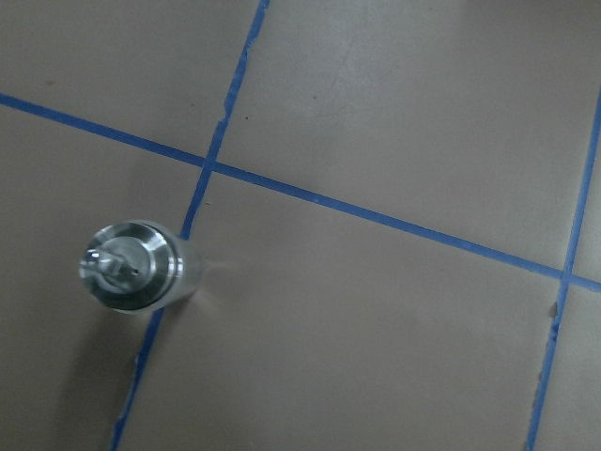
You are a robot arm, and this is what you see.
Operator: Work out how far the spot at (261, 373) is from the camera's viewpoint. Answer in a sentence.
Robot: It's about 41.8 cm away.
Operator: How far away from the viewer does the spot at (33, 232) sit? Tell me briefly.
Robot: About 40.0 cm.
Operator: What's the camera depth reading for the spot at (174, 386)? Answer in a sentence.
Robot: I'd say 40.5 cm.
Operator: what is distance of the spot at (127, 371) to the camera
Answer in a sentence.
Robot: I'd say 40.0 cm.
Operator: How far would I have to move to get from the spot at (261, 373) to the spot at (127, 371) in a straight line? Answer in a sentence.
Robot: My estimate is 12.4 cm.
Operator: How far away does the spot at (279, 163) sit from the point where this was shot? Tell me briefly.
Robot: Depth: 44.2 cm.
